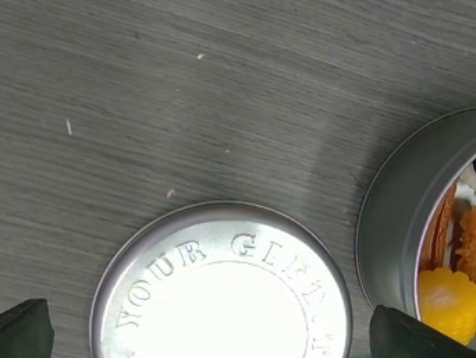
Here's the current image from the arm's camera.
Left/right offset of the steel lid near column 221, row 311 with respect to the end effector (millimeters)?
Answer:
4 right
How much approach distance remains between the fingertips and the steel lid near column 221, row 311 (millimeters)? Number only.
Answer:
65
